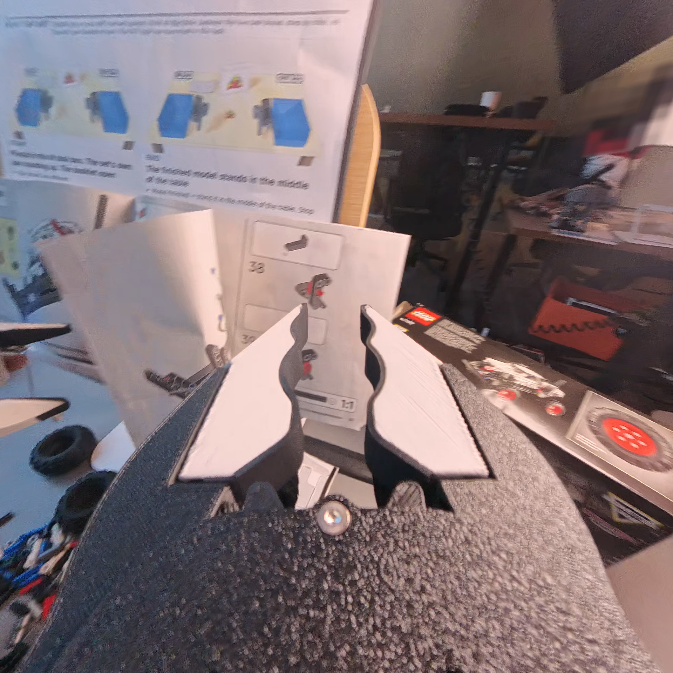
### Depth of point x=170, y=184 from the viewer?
19.1 centimeters, roughly.

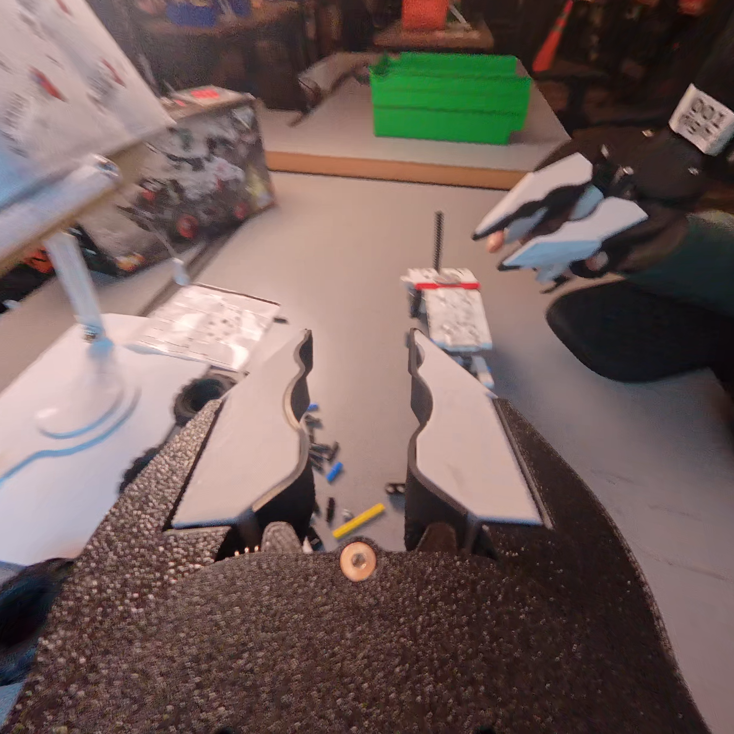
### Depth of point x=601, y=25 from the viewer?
346.0 centimeters, roughly.

